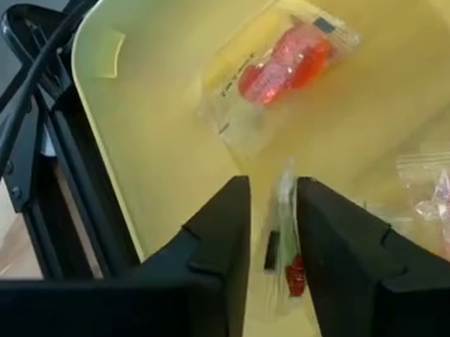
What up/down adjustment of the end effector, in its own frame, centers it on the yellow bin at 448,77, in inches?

up: 0.8 in

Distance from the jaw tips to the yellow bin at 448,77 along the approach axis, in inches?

roughly 1.8 in

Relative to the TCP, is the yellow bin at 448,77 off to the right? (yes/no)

yes

